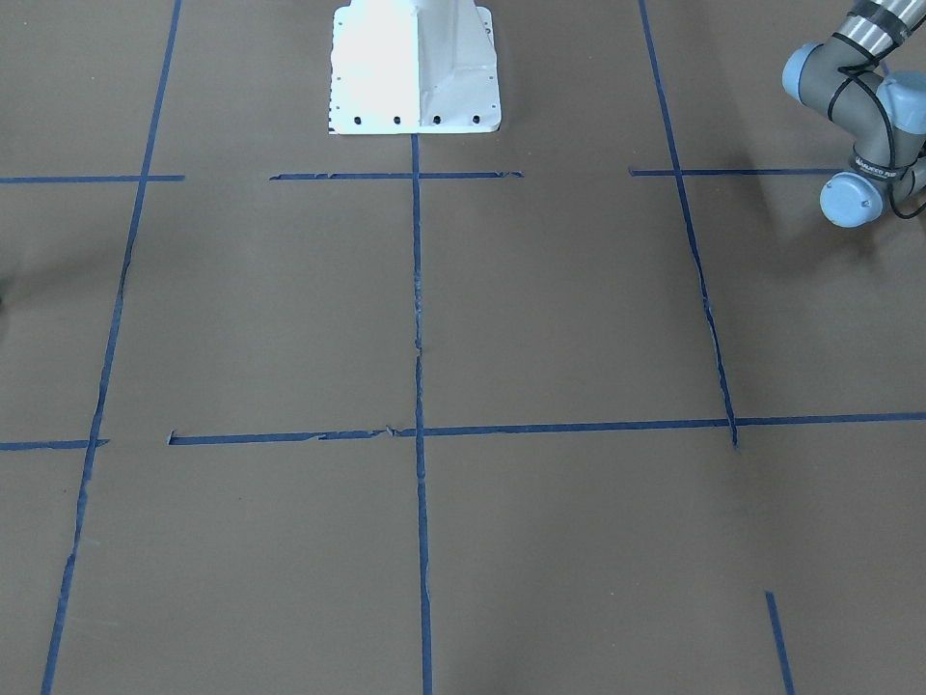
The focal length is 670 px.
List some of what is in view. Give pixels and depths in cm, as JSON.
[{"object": "white pedestal column with base", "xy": [397, 67], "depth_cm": 99.5}]
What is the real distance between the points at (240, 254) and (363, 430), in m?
0.32
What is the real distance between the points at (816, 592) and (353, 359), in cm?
62.7
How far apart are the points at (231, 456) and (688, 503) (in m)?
0.56
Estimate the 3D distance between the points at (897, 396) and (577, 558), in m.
0.49
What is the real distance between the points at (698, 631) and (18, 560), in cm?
77.4
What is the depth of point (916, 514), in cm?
81.7
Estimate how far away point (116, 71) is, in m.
1.06
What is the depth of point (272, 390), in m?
0.85
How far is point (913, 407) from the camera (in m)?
0.88
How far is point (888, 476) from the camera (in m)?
0.84
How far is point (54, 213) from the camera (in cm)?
94.3
